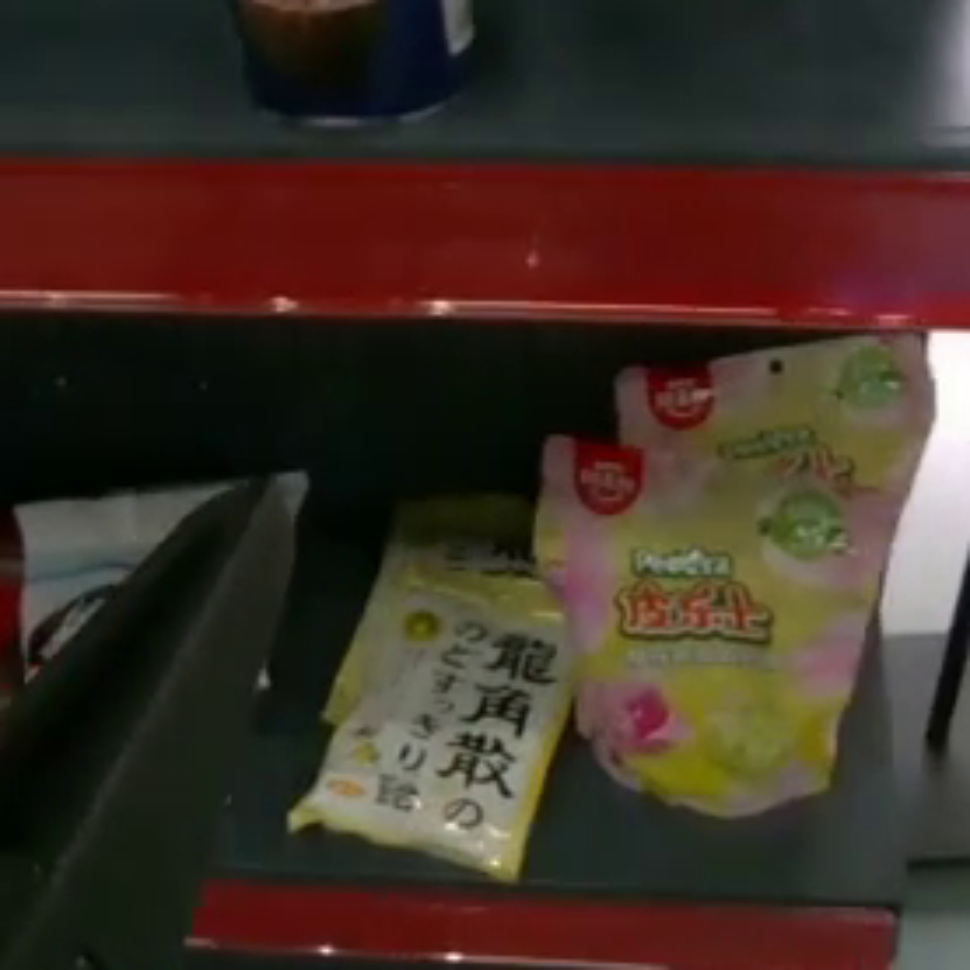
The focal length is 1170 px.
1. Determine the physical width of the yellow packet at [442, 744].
4.6 inches
